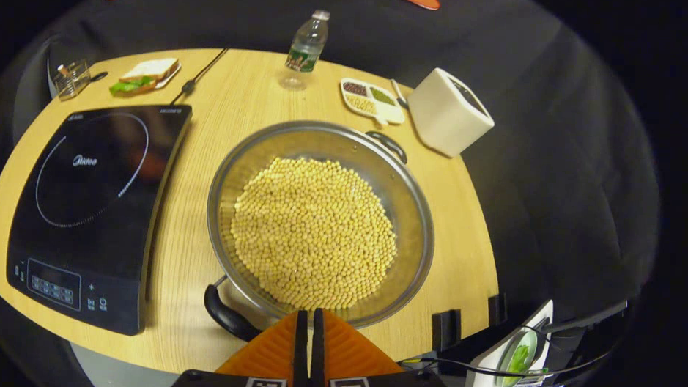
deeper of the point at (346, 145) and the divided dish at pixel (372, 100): The divided dish at pixel (372, 100)
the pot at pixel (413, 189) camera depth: 283 millimeters
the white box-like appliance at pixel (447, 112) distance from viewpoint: 392 millimeters
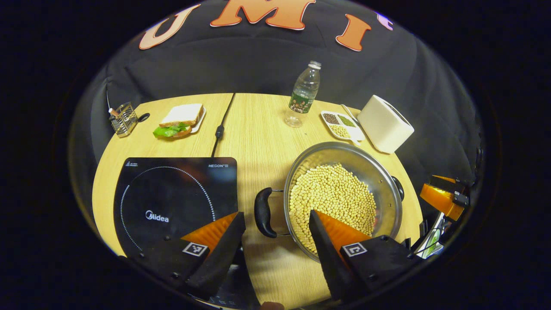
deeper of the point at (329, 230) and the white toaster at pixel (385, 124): The white toaster at pixel (385, 124)
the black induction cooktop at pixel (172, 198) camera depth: 151 millimeters
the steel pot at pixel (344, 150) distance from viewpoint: 254 millimeters
